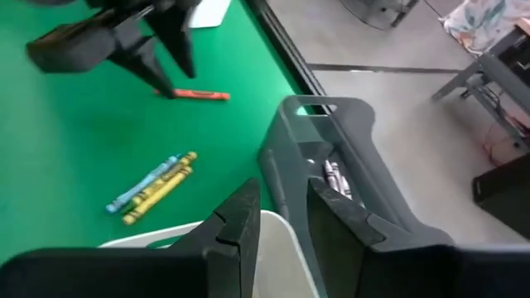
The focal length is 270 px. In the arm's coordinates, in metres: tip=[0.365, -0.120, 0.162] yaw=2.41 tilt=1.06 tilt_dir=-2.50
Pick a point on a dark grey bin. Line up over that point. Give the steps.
Dark grey bin: at (348, 182)
Spot straight below the gripper: (210, 279)
Gap right in the image ≈ 0.163 m
Gap up in the image ≈ 0.127 m
Image right, in the arm's axes = (cos(yaw), sin(yaw)) = (cos(2.41), sin(2.41)) = (-0.744, 0.668)
Image up, in the arm's axes = (-sin(yaw), cos(yaw)) = (-0.668, -0.744)
Move = gap right * image right + gap up * image up = 0.163 * (-0.744, 0.668) + 0.127 * (-0.668, -0.744) = (-0.206, 0.014) m
Goal = tip + move = (0.365, -0.120) + (-0.206, 0.014) = (0.159, -0.106) m
Distance to move = sqrt((-0.206)^2 + 0.014^2) = 0.206 m
Lined up before moving (within 0.02 m)? 0.206 >= 0.02, so no
